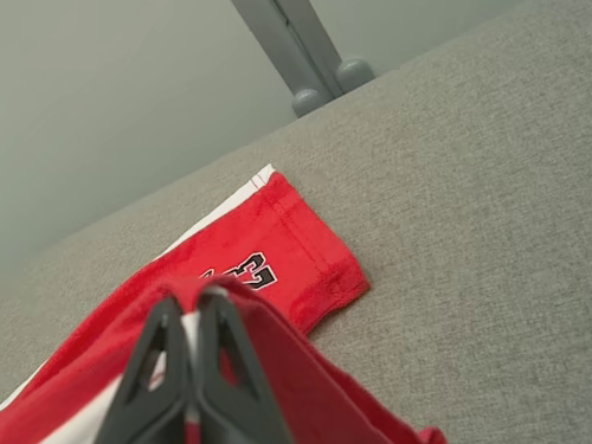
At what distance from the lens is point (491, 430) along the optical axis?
0.208 metres

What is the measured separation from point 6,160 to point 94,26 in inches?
8.87

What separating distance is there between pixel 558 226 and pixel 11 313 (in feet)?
1.254

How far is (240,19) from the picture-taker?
0.623 metres

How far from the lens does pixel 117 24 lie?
614mm

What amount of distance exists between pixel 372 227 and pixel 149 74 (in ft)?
1.448

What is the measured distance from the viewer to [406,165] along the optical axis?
1.040 feet

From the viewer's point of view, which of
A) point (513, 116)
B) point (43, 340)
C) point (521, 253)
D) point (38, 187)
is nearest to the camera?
point (521, 253)

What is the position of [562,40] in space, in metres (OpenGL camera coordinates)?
(0.131, 0.090, -0.330)

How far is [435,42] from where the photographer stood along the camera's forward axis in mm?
652

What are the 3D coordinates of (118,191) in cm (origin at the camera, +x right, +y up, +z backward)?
(-23.2, 4.3, -75.2)

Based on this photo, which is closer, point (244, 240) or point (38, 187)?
point (244, 240)

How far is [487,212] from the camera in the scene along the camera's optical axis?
10.63 inches

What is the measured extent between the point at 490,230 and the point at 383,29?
1.413 feet

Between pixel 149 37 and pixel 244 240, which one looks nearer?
pixel 244 240

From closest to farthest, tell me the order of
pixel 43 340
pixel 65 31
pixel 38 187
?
pixel 43 340 < pixel 65 31 < pixel 38 187

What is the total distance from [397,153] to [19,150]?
552 millimetres

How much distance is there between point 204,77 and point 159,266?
37.2cm

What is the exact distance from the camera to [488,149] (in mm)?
296

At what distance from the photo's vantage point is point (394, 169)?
319mm

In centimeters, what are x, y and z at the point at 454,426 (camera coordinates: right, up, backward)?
(5.4, -7.2, -21.4)

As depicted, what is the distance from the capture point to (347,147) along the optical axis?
35.7 centimetres
